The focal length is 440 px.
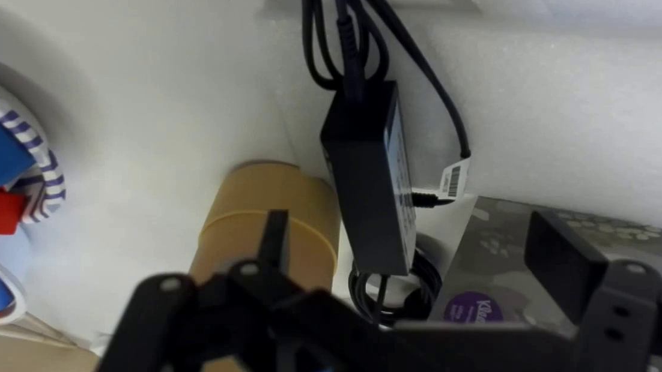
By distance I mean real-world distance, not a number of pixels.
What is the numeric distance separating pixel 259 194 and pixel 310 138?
4.6 centimetres

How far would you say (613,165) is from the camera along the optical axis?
24.7 centimetres

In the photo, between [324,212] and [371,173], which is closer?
[371,173]

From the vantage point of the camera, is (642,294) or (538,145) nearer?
(642,294)

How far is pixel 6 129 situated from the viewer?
0.255 m

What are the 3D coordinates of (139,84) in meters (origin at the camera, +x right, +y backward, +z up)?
(-0.113, -0.257, 0.060)

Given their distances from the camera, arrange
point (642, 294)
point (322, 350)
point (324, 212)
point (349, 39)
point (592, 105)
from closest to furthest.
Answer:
point (322, 350) → point (642, 294) → point (349, 39) → point (592, 105) → point (324, 212)

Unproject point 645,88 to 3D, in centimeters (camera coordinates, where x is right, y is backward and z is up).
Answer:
(15.0, -21.3, 4.7)

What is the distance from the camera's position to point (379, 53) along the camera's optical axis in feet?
0.651

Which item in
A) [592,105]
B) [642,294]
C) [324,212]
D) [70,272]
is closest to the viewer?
[642,294]

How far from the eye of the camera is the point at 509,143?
24.6 cm

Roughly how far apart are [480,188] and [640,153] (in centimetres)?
8.4

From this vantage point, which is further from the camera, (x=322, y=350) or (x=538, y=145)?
(x=538, y=145)

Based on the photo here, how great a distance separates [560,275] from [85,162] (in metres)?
0.303

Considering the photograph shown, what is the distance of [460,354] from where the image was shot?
0.293 feet

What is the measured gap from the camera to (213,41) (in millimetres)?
231

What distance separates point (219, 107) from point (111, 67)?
0.064 meters

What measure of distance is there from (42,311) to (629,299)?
1.904ft

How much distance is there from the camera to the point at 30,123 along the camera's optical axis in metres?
0.254

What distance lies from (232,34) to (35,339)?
1.702 ft

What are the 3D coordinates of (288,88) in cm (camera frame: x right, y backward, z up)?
(-2.4, -24.5, 5.5)

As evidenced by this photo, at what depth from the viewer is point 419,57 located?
0.202 metres

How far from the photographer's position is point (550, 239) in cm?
14.3
